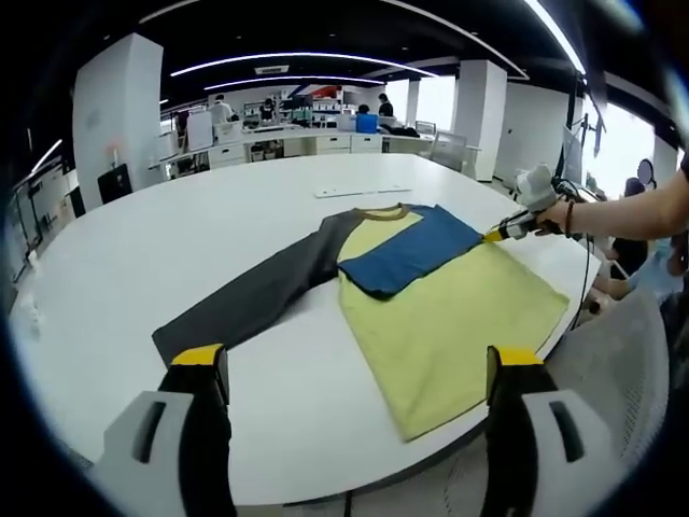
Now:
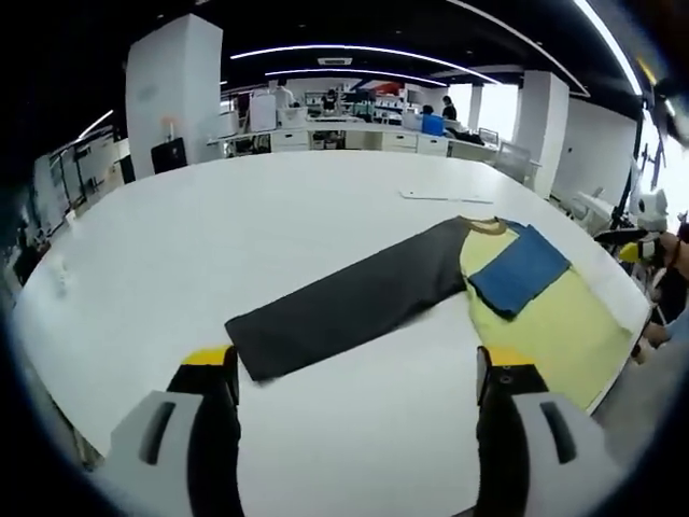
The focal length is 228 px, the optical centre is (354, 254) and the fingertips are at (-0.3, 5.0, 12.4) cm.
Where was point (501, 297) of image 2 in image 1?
[377, 279]
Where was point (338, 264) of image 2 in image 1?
[245, 266]
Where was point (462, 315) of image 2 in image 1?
[337, 299]
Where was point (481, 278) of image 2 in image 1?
[358, 263]
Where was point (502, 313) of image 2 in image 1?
[374, 295]
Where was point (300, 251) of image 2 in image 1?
[217, 260]
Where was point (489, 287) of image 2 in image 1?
[365, 270]
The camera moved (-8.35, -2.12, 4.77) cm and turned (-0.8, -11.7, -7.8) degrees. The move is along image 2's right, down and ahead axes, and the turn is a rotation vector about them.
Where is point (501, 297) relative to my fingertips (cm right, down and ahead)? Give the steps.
In image 1: (377, 279)
Lens distortion: too large to triangulate
Depth ≈ 26.3 cm
Right of the camera ≈ 20.2 cm
Down from the camera ≈ 6.0 cm
From the fingertips = (right, down, depth) - fingertips = (20.2, 6.0, 26.3) - (-0.3, 5.0, 12.4) = (20.5, 1.0, 13.9) cm
Between the fingers? no
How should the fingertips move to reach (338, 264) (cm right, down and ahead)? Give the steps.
In image 1: (245, 266)
Lens distortion: too large to triangulate
Depth ≈ 32.2 cm
Right of the camera = (x - centre x) * depth / focal length = (338 - 354) * 32.2 / 228 = -2.3 cm
Down from the camera = (y - centre y) * depth / focal length = (264 - 254) * 32.2 / 228 = 1.4 cm
From the fingertips = (right, down, depth) - fingertips = (-2.3, 1.4, 32.2) - (-0.3, 5.0, 12.4) = (-2.0, -3.6, 19.8) cm
Between the fingers? no
